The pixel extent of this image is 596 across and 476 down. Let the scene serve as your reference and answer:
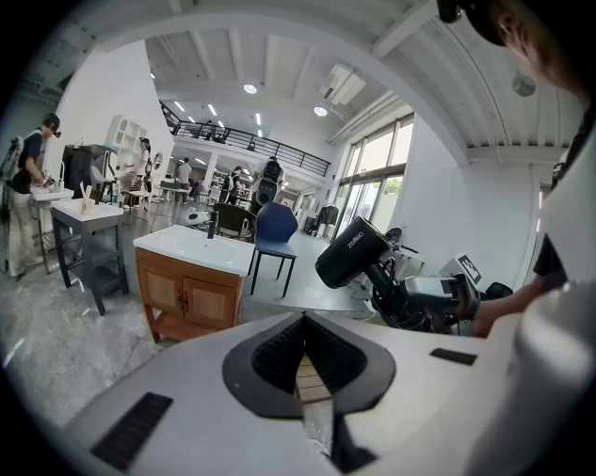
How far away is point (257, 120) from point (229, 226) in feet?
19.77

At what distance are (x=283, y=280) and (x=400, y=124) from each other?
16.245 feet

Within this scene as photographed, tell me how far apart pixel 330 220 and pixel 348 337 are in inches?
200.34

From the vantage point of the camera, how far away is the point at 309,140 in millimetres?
5572

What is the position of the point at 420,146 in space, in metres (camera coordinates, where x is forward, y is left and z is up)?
(1.961, -2.383, 1.805)

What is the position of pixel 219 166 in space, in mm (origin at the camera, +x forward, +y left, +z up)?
(5634, 3569, 3289)

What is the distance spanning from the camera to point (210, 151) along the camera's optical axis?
486.3 cm

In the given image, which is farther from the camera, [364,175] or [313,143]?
[313,143]

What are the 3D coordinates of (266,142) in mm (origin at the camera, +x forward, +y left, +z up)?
(5356, 1339, 4094)

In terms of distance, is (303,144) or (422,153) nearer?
(422,153)

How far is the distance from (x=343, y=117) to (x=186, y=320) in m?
6.85

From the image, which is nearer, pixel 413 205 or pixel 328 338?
pixel 328 338

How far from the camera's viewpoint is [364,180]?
4.06 meters

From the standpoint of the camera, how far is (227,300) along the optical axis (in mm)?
627

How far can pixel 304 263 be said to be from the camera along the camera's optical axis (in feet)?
7.95

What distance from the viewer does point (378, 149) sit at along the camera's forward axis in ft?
12.01

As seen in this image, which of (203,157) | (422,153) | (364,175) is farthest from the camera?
(203,157)

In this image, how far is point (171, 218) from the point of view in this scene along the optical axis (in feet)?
7.81

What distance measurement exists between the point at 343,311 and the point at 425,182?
2480 mm

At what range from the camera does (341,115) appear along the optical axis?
14.267 feet

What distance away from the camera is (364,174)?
4049 mm

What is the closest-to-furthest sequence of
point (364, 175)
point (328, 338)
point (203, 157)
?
point (328, 338) < point (364, 175) < point (203, 157)

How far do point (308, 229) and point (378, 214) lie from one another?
8.780 feet
